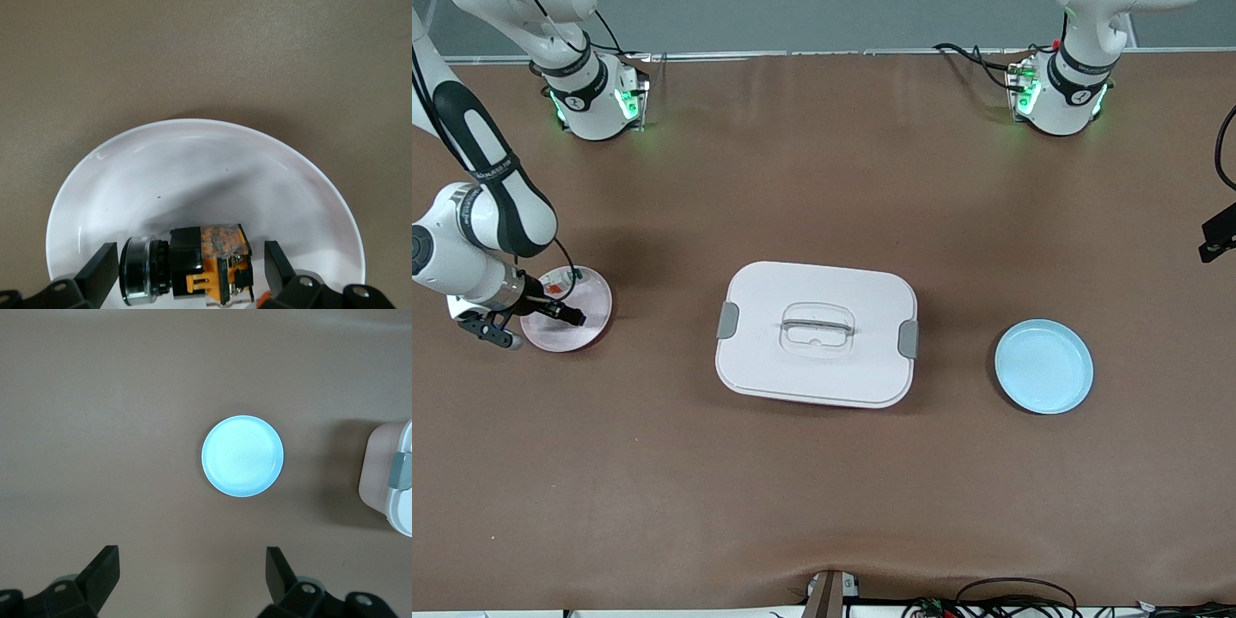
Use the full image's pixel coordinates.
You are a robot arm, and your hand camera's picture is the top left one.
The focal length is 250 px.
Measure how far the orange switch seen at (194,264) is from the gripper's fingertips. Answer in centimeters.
approx. 3.9 cm
